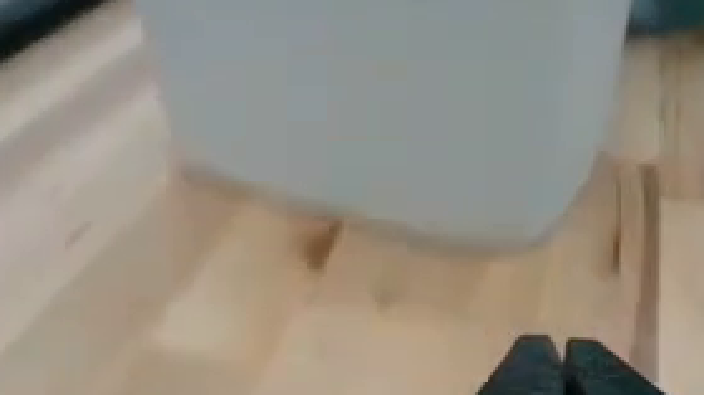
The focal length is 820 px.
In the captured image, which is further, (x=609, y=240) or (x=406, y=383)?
(x=609, y=240)

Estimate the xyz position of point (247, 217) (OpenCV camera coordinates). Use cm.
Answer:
(-4.2, 0.9, 35.3)

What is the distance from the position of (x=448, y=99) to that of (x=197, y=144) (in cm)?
10.9

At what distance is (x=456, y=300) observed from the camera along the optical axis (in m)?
0.30

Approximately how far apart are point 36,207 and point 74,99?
0.335ft

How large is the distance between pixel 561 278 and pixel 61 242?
19.8 centimetres

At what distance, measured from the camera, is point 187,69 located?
330mm

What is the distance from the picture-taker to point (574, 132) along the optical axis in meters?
0.32

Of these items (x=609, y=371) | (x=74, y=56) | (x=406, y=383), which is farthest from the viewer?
(x=74, y=56)

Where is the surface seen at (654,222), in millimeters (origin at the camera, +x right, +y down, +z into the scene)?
(134, 11, 345)

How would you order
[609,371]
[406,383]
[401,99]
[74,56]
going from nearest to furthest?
[609,371], [406,383], [401,99], [74,56]

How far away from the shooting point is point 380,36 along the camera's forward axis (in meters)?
0.30

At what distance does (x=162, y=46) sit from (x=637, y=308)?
206 mm

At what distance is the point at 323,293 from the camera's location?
0.31m

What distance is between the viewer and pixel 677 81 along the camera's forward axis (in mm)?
470

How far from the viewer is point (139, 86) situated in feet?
1.52

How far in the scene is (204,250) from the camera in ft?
1.10

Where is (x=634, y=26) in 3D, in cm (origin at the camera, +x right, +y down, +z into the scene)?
(18.6, -11.3, 52.0)

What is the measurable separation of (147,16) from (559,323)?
7.50 inches

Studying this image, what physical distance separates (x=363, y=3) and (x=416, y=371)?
0.13 m

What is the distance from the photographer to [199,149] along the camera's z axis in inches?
13.80
